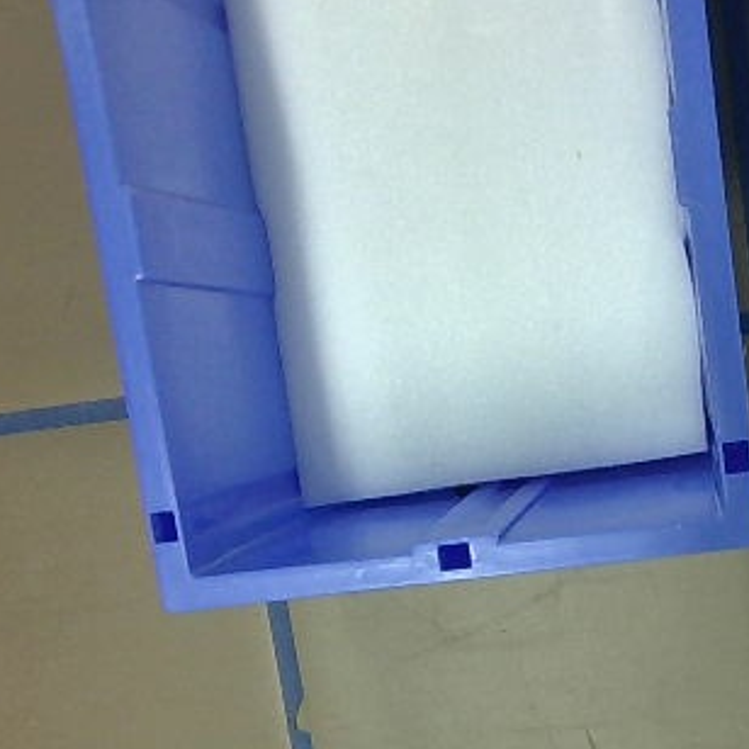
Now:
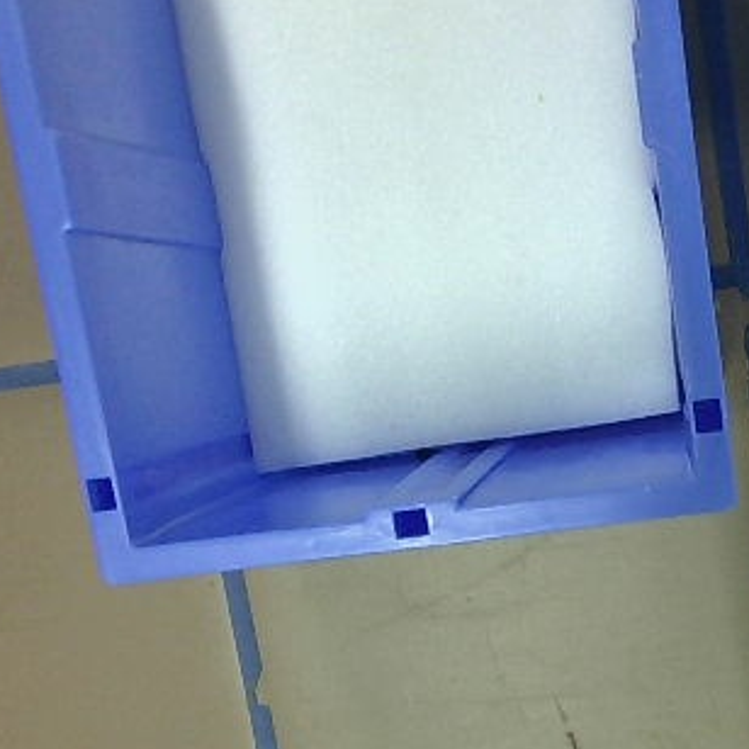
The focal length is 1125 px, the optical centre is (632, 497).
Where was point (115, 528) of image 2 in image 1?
[176, 559]
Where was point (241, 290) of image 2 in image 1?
[293, 334]
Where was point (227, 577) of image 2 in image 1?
[271, 607]
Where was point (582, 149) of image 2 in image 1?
[617, 202]
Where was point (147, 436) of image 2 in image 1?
[206, 472]
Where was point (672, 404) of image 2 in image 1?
[700, 444]
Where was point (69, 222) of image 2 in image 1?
[140, 272]
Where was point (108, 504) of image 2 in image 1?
[170, 536]
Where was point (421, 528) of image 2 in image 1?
[465, 562]
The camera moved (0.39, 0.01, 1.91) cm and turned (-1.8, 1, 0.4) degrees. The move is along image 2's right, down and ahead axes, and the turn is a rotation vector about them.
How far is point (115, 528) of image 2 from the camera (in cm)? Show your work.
In image 1: (176, 559)
Lens distortion: small
Without the rotation = (176, 559) rotated by (1.8, -1, -0.4) degrees = (154, 527)
Parallax in x = 154 − 115 = 39 px
Pixels from centre = 154 − 632 = -478 px
Depth = (focal length × move right − pixels from centre × move ahead) / parallax = (1125 × 0.39 − (-478) × 1.91) / 39 = (438.75 − (-912.98)) / 39 = 1351.73 / 39 = 34.7 cm
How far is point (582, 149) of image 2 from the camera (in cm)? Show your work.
In image 1: (617, 202)
Lens distortion: small
Without the rotation = (617, 202) rotated by (1.8, -1, -0.4) degrees = (595, 164)
Parallax in y = 164 − 149 = 15 px
Pixels from centre = 164 − 497 = -333 px
Depth = (focal length × move down − pixels from centre × move ahead) / parallax = (1125 × 0.01 − (-333) × 1.91) / 15 = (11.25 − (-636.03)) / 15 = 647.28 / 15 = 43.2 cm
